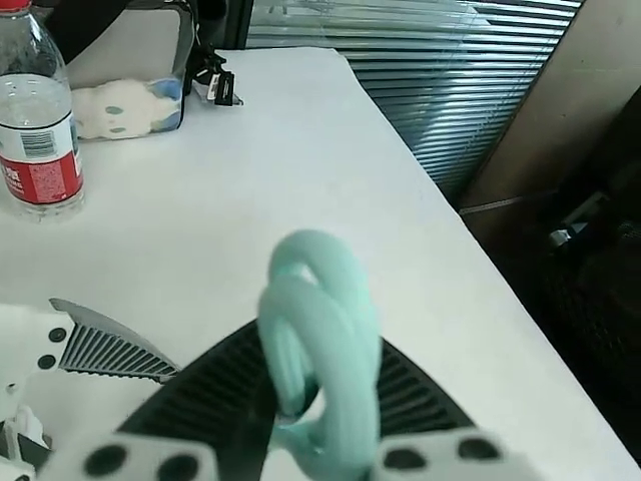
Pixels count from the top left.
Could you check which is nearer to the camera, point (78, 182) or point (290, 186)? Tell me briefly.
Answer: The closer one is point (78, 182).
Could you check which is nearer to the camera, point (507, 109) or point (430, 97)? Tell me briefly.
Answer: The closer one is point (430, 97).
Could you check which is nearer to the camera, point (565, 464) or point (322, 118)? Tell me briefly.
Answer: The closer one is point (565, 464).
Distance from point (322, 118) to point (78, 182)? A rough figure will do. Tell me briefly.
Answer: Approximately 337 mm.
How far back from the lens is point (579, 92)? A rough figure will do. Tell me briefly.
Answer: The camera is 1114 mm from point (579, 92).
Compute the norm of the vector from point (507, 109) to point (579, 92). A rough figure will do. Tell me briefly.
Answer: Approximately 167 mm.
